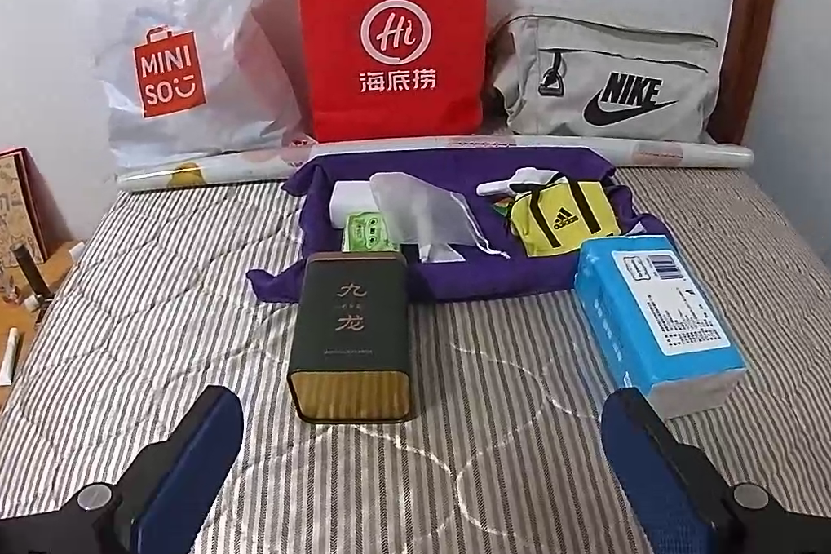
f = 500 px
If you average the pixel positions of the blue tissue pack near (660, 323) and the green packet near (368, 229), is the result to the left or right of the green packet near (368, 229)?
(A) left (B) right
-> B
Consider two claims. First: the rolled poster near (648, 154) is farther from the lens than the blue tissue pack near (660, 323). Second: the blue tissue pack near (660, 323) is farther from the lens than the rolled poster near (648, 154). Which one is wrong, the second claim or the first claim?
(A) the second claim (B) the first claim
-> A
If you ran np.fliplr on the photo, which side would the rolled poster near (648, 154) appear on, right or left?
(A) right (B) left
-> B
